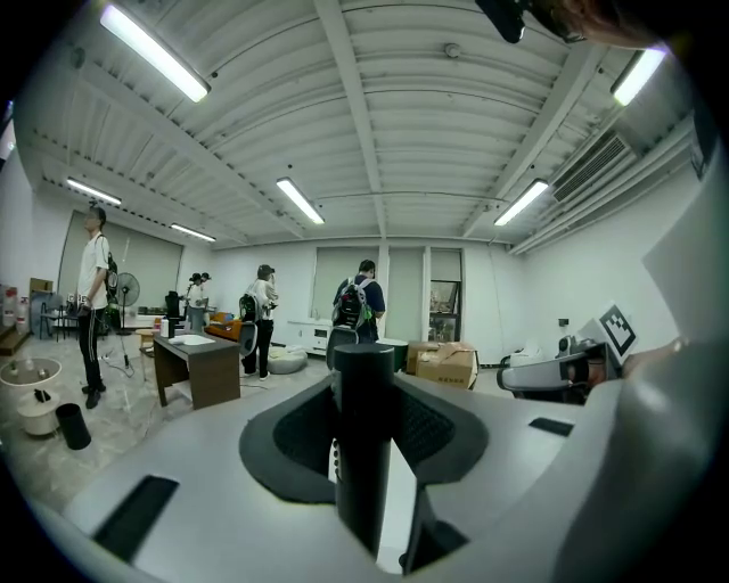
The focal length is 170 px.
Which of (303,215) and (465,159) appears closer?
(465,159)

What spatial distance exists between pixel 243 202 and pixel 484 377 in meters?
5.358

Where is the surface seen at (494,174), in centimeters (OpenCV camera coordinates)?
(172.7, -150.6, 159.1)

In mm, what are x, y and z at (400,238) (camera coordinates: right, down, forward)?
(915, -1210, 3681)

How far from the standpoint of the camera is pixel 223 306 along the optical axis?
415.3 cm

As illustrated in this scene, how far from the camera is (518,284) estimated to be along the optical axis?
117.31 inches

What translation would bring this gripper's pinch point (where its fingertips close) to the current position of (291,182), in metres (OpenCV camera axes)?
(-0.823, -1.366, 1.653)

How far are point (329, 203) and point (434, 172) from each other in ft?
5.670

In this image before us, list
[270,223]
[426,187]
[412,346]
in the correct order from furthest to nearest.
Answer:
[270,223] > [412,346] > [426,187]

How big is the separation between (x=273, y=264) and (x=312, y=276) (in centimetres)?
115.2

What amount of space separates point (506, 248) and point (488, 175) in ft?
7.543

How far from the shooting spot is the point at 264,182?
2.115 metres

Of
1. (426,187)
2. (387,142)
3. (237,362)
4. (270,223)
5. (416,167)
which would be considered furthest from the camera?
(270,223)

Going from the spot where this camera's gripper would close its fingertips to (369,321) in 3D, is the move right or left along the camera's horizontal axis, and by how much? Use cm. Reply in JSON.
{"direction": "right", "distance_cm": 9.3}

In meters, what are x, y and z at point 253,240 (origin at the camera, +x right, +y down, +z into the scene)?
(-2.825, -1.383, 4.057)

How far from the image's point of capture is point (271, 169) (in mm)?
1855

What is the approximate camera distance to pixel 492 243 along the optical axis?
324.0 centimetres

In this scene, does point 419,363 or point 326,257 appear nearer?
point 419,363

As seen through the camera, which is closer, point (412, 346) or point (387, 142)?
point (387, 142)

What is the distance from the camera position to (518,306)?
2.924 m

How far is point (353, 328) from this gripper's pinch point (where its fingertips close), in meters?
1.581

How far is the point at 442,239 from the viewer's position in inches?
138.42

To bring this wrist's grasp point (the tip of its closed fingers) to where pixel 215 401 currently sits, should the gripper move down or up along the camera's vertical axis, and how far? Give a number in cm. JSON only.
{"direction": "down", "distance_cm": 76.6}

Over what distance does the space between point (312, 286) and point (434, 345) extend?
285.8cm

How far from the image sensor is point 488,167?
60.11 inches

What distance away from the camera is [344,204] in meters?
2.770

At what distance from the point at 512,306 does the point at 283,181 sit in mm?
4652
